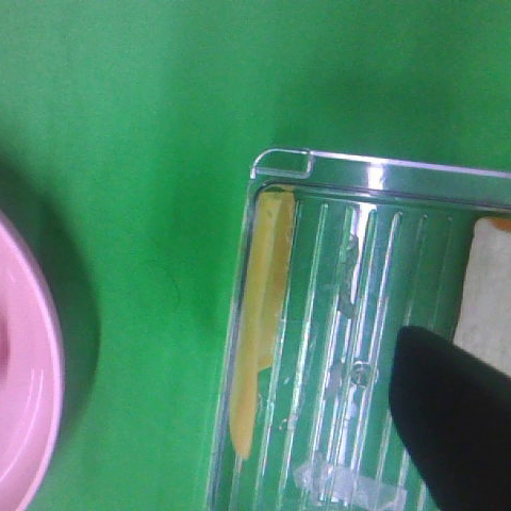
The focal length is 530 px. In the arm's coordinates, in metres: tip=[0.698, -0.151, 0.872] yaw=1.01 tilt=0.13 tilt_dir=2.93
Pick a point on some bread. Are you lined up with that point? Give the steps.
Bread: pixel (492, 289)
Spot straight below the gripper: (187, 237)
Offset right in the picture ≈ 0.122 m
Offset up in the picture ≈ -0.011 m
Picture right, in the arm's axes = (cos(yaw), sin(yaw)) = (cos(1.01), sin(1.01)) = (0.532, 0.847)
Picture up, in the arm's axes = (-sin(yaw), cos(yaw)) = (-0.847, 0.532)
Move = offset right * picture right + offset up * picture up = 0.122 * (0.532, 0.847) + (-0.011) * (-0.847, 0.532) = (0.074, 0.097) m
New position = tip + move = (0.698, -0.151) + (0.074, 0.097) = (0.772, -0.054) m
Length of the move = sqrt(0.074^2 + 0.097^2) = 0.122 m
Lined up (within 0.02 m)? 0.122 >= 0.02, so no
